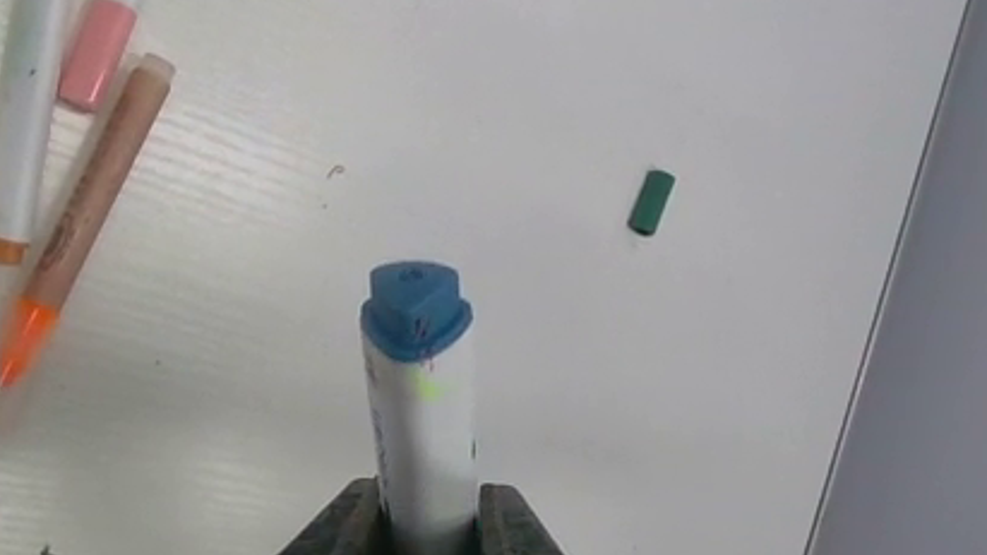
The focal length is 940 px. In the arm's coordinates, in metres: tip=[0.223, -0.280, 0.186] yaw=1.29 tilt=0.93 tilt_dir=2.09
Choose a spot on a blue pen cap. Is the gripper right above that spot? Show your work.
Blue pen cap: at (419, 313)
Spot straight below the gripper: (433, 502)
Error right in the picture ≈ -0.021 m
Error up in the picture ≈ 0.036 m
Picture right, in the arm's axes = (cos(yaw), sin(yaw)) = (cos(1.29), sin(1.29)) = (0.277, 0.961)
Picture up, in the arm's axes = (-sin(yaw), cos(yaw)) = (-0.961, 0.277)
Move = error right · picture right + error up · picture up = -0.021 · (0.277, 0.961) + 0.036 · (-0.961, 0.277) = (-0.040, -0.010) m
New position = tip + move = (0.223, -0.280) + (-0.040, -0.010) = (0.183, -0.290) m
Length of the move = √((-0.040)² + (-0.010)²) = 0.041 m
Lined up (within 0.02 m)? 0.041 ≥ 0.02, so no
